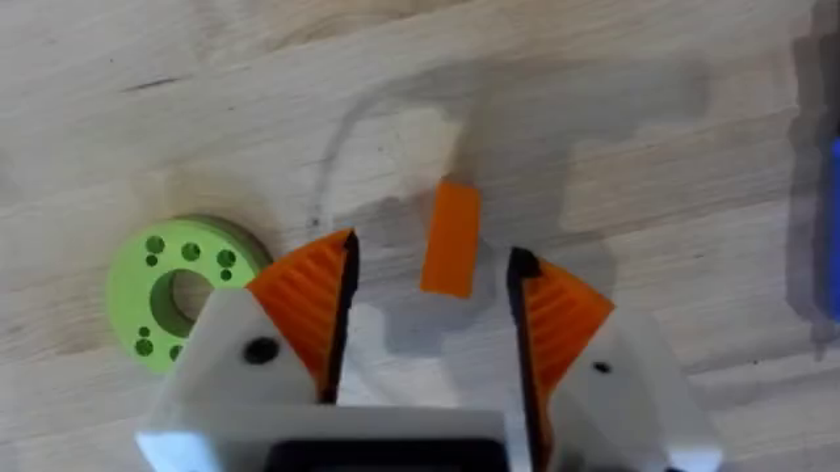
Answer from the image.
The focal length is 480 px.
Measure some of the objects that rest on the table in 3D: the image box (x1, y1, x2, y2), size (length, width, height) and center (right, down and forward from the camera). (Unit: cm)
1. orange rectangular block: [420, 180, 480, 299]; [3.9, 2.0, 8.8]; [1.5, -0.4, 21.9] cm
2. green plastic ring: [106, 216, 270, 374]; [9.0, 6.0, 2.0]; [-13.1, 2.3, 26.4] cm

